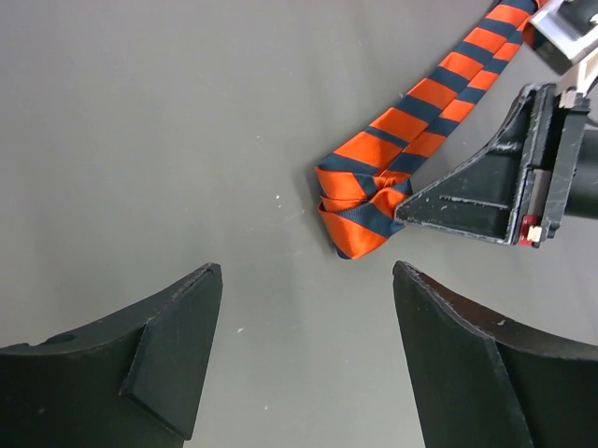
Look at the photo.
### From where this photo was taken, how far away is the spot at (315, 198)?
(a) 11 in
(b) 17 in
a

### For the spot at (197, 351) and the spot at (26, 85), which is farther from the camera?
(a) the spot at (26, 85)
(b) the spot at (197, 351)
a

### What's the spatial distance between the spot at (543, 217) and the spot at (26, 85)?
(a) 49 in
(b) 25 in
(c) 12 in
c

